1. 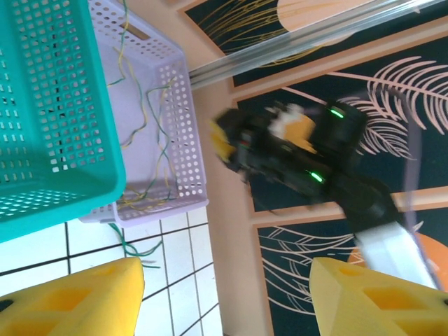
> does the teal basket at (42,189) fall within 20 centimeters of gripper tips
Nope.
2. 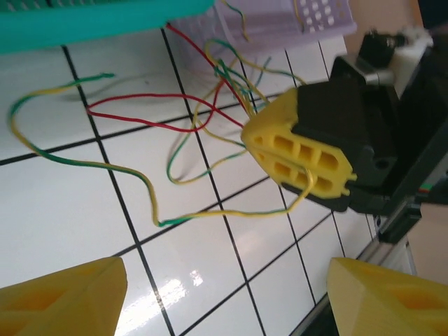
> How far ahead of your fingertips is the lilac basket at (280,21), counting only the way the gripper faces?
About 39.1 centimeters.
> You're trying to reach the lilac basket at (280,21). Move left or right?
Right.
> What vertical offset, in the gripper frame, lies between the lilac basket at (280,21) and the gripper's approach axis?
Up: 8.8 centimeters.
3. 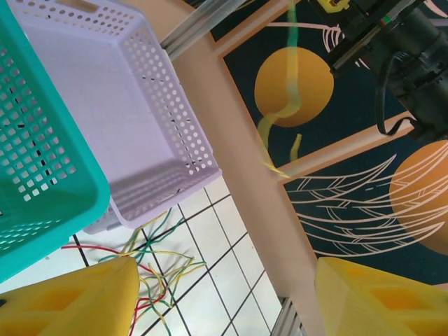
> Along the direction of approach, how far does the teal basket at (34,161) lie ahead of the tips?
About 18.2 centimeters.
